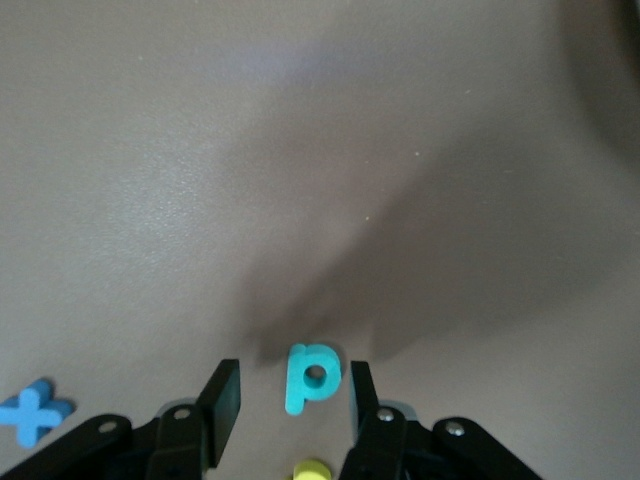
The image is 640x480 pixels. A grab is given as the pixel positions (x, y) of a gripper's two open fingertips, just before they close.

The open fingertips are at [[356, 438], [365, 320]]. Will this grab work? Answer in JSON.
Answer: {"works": false, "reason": "misses"}

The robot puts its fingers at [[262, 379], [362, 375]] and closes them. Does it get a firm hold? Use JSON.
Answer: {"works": true}

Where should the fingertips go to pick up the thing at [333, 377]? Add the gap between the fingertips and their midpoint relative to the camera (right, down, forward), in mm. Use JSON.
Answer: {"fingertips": [[264, 376], [361, 377]], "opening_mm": 45, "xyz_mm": [-4, 62, 178]}

